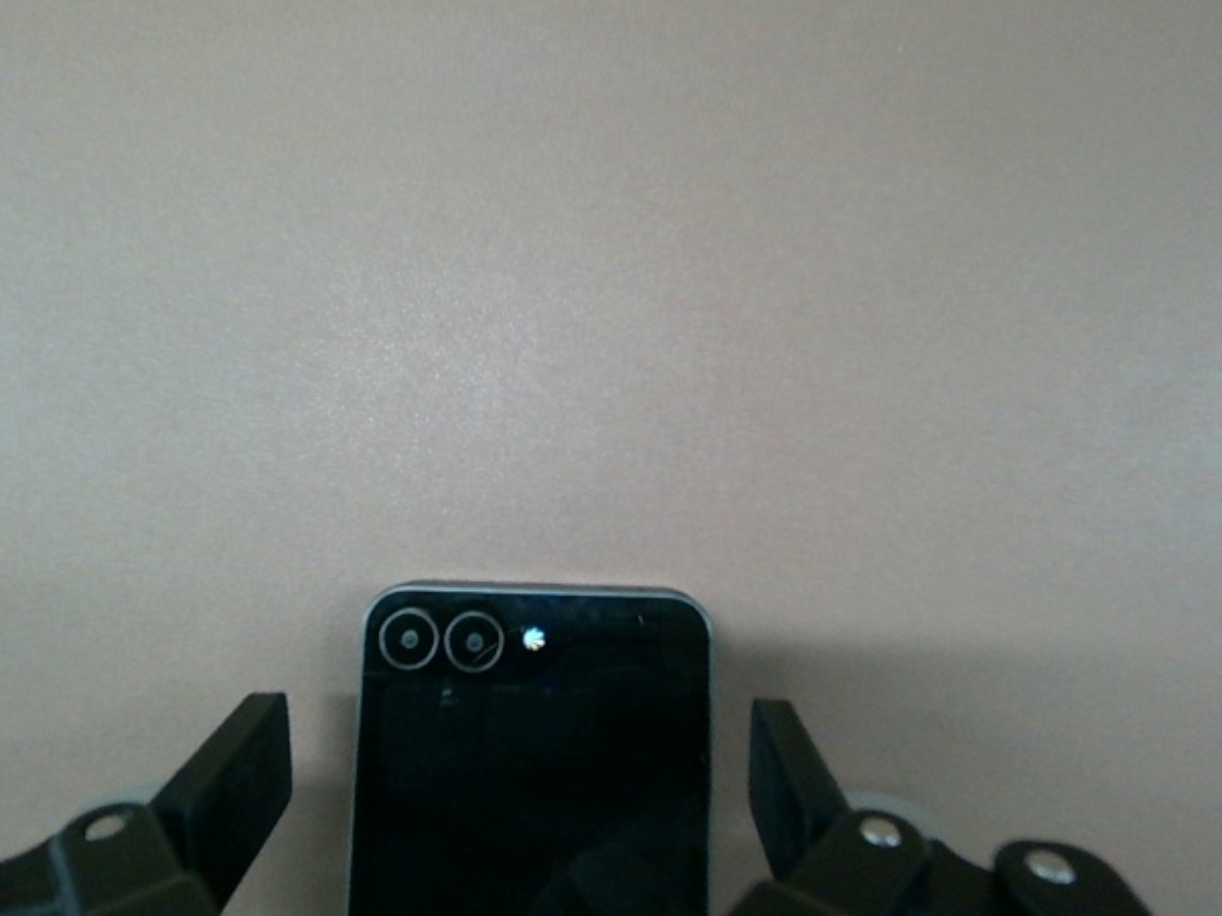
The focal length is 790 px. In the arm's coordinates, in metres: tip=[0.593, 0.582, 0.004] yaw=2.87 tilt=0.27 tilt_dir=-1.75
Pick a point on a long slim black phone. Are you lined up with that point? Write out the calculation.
Long slim black phone: pixel (536, 714)
Where the gripper would land: (527, 718)
Error right in the image ≈ 0.003 m
Error up in the image ≈ 0.001 m
Image right, in the arm's axes = (cos(yaw), sin(yaw)) = (cos(2.87), sin(2.87)) = (-0.963, 0.268)
Image up, in the arm's axes = (-sin(yaw), cos(yaw)) = (-0.268, -0.963)
Move = error right × image right + error up × image up = 0.003 × (-0.963, 0.268) + 0.001 × (-0.268, -0.963) = (-0.003, 0.000) m
Target = tip + move = (0.593, 0.582) + (-0.003, 0.000) = (0.590, 0.582) m
Distance to move = √((-0.003)² + 0.000²) = 0.003 m
Lined up (within 0.02 m)? 0.003 < 0.02, so yes
